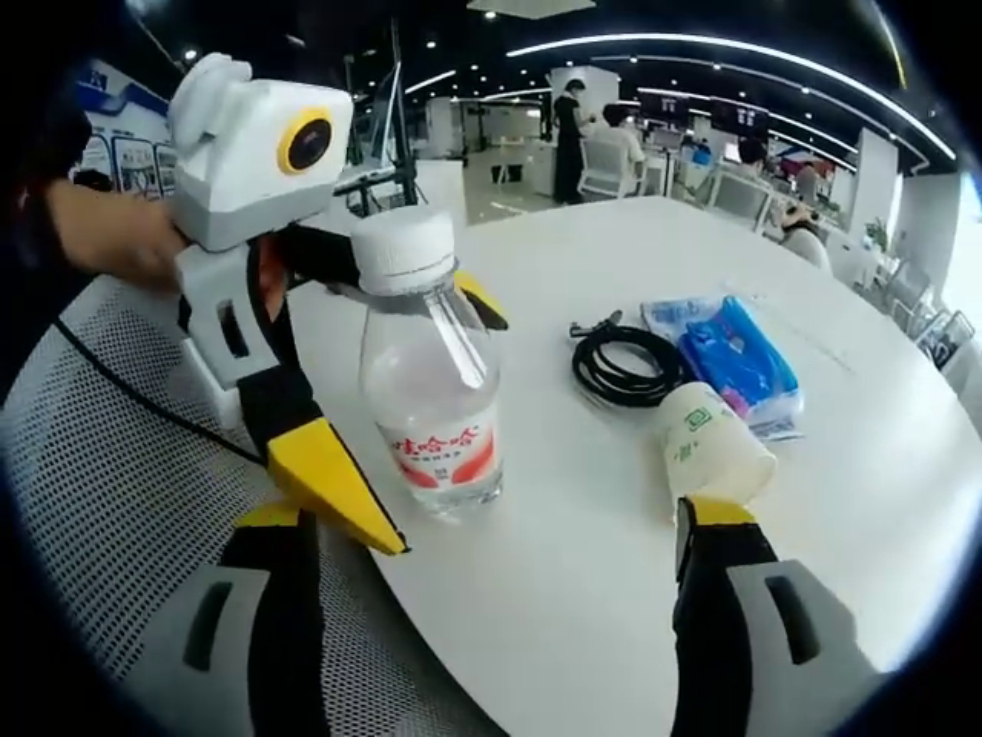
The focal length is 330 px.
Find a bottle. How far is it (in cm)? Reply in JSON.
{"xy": [431, 375], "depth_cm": 10.7}
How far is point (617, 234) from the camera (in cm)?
58.1
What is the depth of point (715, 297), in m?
0.394
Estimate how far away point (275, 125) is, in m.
0.065
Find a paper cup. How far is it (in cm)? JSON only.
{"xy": [717, 459], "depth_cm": 14.3}
